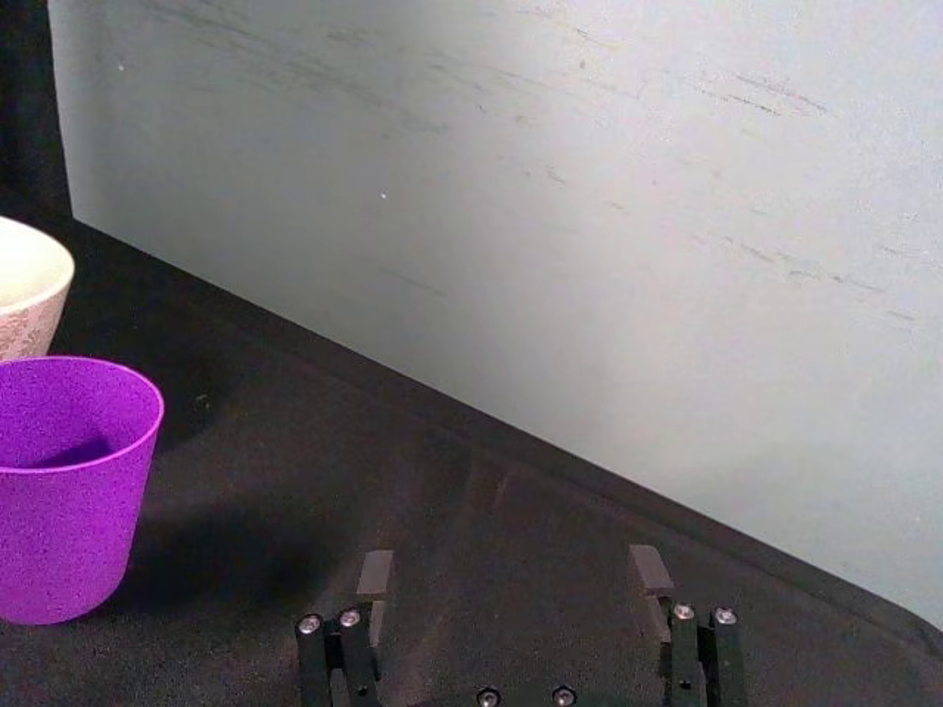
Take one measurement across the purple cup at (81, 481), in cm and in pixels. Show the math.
True size: about 9.6 cm
Opposite edges: (81, 358), (81, 613)
Apparent size = 613 - 358 = 255 px
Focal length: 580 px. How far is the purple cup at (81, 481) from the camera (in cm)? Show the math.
Distance from the camera = focal length * true size / apparent size = 580 * 9.6 / 255 = 21.8 cm
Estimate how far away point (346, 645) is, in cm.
12.9
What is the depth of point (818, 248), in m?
0.593
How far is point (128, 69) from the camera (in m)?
0.774
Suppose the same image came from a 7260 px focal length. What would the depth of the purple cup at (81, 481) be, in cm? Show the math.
Distance from the camera = focal length * true size / apparent size = 7260 * 9.6 / 255 = 273.3 cm
